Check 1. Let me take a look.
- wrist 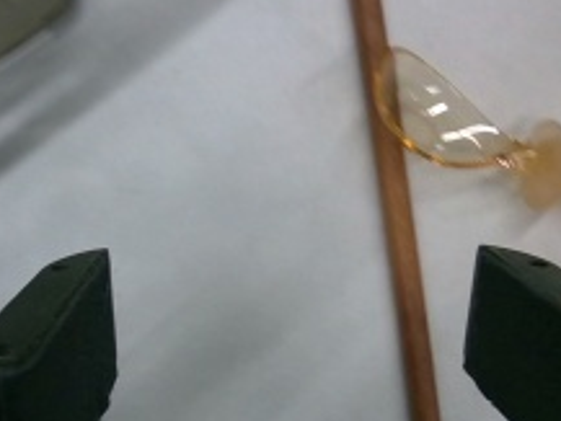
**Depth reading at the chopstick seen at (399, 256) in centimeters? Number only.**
15.3

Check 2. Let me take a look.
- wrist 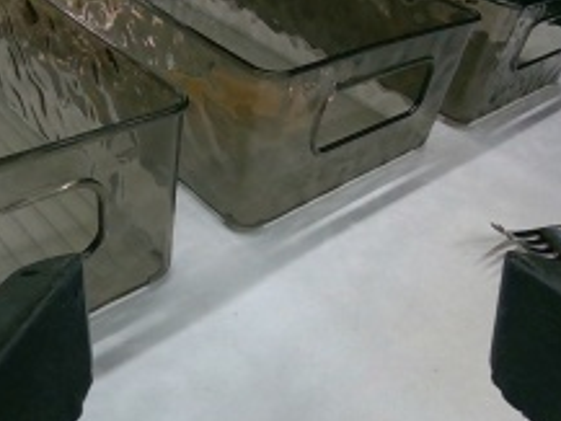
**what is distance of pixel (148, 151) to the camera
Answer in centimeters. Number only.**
17.5

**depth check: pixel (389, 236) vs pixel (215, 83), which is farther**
pixel (389, 236)

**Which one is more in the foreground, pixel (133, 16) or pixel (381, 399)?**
pixel (381, 399)

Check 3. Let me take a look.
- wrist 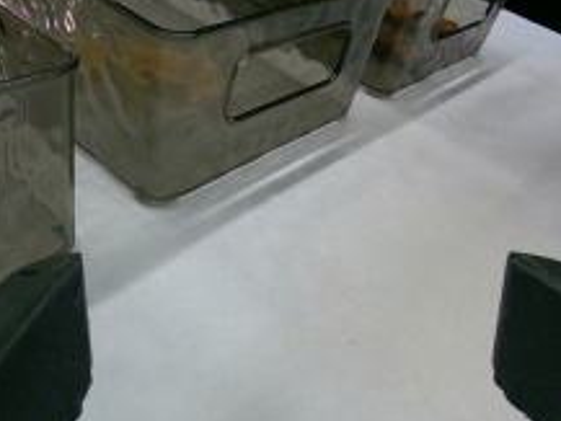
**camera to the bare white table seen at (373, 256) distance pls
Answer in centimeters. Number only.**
24.4

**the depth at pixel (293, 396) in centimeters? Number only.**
18.1

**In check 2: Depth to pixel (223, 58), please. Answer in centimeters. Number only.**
21.0

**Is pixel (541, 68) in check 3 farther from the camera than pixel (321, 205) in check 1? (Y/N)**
Y

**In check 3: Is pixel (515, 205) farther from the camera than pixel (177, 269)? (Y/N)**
Y

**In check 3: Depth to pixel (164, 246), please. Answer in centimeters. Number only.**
22.0

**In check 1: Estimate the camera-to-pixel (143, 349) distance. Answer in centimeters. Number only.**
13.8

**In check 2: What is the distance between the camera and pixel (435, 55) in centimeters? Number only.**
27.9

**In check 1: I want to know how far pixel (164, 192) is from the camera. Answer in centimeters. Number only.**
14.8

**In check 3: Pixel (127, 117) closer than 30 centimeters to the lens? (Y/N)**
Y

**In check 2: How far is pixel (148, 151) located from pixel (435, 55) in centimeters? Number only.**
16.5

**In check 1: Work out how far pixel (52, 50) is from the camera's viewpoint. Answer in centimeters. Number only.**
15.2

